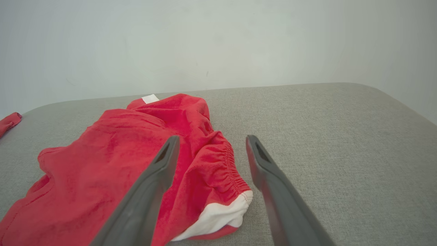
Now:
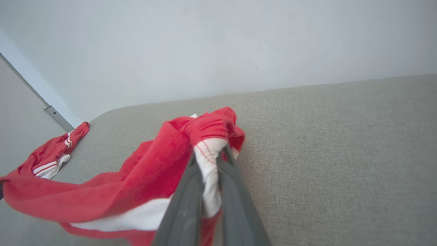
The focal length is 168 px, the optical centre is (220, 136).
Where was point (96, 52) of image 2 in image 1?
[38, 41]
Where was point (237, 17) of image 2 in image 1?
[190, 27]
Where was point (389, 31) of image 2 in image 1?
[303, 52]
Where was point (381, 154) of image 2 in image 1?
[290, 123]
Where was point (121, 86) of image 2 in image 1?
[64, 81]
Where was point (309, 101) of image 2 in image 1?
[245, 95]
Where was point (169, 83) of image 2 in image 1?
[121, 81]
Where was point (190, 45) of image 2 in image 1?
[145, 45]
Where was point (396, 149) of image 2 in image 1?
[300, 120]
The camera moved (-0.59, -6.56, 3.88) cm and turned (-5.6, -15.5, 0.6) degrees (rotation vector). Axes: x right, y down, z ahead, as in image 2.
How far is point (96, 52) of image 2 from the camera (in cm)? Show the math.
Same point in image 1: (38, 41)
Lens distortion: too large to triangulate
Depth by eye ~ 61.8 cm
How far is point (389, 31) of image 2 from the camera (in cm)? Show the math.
Same point in image 1: (303, 52)
Lens distortion: too large to triangulate
Depth by eye ~ 34.6 cm
